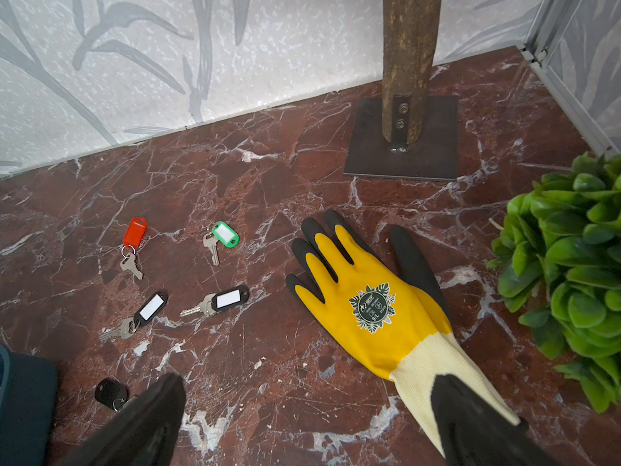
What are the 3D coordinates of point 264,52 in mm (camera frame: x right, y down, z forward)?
(-77, -281, 437)

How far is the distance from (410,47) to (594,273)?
0.741 ft

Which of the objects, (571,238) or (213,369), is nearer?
(571,238)

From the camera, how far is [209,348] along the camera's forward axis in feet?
0.99

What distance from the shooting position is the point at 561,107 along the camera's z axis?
13.64 inches

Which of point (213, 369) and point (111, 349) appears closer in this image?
point (213, 369)

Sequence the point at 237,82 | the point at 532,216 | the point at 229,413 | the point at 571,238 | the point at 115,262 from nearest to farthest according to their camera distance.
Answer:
1. the point at 571,238
2. the point at 532,216
3. the point at 229,413
4. the point at 115,262
5. the point at 237,82

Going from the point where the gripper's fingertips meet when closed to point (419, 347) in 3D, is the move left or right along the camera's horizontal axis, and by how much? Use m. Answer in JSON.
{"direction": "right", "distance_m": 0.097}

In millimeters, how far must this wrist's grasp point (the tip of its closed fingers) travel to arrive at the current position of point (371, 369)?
164

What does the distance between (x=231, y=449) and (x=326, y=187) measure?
11.80 inches

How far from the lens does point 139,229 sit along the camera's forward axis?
0.40 metres

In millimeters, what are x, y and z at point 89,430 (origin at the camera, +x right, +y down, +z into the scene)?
(-250, 208, 290)

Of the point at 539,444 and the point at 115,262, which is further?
the point at 115,262

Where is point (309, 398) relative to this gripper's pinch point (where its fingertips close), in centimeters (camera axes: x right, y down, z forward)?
(0.0, 10.3, 16.5)

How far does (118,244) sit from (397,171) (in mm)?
432

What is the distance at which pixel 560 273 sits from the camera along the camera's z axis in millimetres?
159

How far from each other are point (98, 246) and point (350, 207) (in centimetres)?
40.1

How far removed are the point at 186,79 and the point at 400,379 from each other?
53.3 centimetres

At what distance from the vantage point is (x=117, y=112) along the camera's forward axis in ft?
1.66

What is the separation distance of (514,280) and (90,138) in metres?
0.75

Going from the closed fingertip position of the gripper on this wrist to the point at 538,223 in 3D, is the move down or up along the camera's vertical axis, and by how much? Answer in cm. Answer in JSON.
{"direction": "up", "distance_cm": 5.8}

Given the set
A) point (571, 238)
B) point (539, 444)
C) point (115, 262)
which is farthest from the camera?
point (115, 262)

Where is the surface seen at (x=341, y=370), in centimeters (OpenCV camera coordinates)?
(3.1, 13.0, 26.5)

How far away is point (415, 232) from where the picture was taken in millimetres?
313

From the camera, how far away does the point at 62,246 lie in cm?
43.2

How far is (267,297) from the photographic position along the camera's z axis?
316 mm

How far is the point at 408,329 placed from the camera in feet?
0.79
